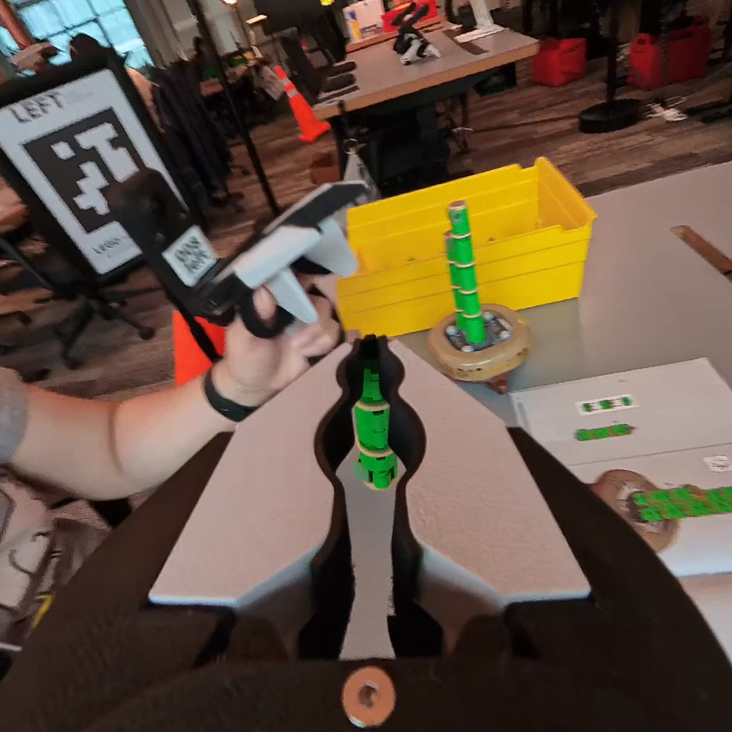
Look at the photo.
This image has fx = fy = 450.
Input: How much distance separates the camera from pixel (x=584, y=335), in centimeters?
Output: Looks like 47.8 cm.
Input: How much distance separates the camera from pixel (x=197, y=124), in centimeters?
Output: Looks like 318.2 cm.
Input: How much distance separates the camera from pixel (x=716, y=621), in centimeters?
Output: Looks like 25.3 cm.
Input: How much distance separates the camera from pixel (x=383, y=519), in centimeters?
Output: Looks like 37.6 cm.
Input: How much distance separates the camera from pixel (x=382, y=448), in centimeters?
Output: Looks like 16.7 cm.
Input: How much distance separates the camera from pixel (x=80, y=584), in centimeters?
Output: Looks like 6.6 cm.
